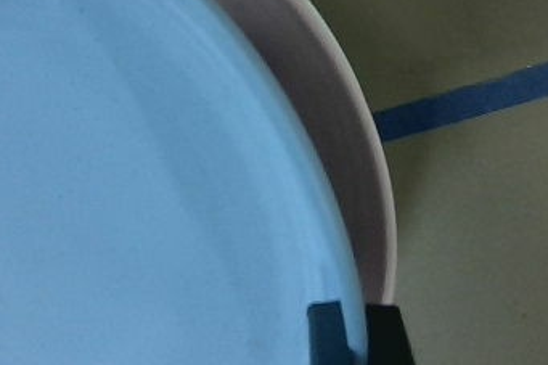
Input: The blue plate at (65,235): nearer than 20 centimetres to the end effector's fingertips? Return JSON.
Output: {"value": true}
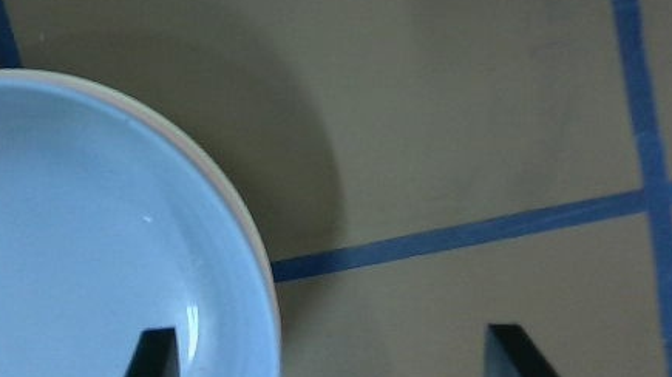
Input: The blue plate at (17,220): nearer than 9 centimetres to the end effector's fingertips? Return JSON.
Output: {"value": false}
